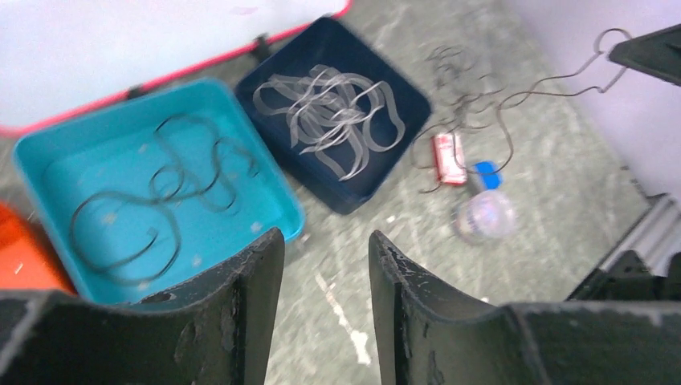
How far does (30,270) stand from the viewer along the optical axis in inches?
11.56

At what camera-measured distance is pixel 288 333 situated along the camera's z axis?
34.9 cm

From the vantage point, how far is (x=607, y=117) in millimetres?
664

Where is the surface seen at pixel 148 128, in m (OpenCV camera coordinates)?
(-0.201, -0.070, 0.364)

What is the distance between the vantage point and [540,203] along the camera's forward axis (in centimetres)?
52.7

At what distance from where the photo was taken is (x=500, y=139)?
54.3cm

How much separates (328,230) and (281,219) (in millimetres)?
55

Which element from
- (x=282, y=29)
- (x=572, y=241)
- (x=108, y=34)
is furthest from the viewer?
(x=572, y=241)

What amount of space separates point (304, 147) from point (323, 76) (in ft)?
0.367

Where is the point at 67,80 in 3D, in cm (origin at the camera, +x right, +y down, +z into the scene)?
(-24.5, -10.3, 30.8)

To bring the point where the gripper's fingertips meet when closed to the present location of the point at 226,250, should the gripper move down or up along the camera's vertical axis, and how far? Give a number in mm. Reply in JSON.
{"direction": "down", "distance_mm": 39}

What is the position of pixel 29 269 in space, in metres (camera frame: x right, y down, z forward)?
(-0.266, 0.065, 0.294)

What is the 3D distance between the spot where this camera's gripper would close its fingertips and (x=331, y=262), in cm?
24.5

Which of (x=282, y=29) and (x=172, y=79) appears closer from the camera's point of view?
(x=172, y=79)

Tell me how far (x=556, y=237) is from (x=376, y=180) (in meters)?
0.305

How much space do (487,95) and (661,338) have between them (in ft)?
1.976

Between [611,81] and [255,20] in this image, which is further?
[611,81]

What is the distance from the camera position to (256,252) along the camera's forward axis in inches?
4.39

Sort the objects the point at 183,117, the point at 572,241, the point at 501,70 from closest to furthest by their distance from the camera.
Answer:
the point at 183,117 < the point at 572,241 < the point at 501,70

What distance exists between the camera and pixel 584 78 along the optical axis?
26.27 inches

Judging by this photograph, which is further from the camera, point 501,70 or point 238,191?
point 501,70

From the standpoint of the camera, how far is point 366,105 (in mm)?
466

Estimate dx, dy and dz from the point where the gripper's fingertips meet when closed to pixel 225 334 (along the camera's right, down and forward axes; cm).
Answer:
(-1.6, 1.0, -8.2)

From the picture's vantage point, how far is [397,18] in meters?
0.553

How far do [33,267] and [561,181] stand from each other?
0.684 meters

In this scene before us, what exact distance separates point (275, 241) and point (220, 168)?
277mm

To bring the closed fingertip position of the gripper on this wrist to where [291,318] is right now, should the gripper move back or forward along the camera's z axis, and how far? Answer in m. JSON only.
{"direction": "forward", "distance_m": 0.206}
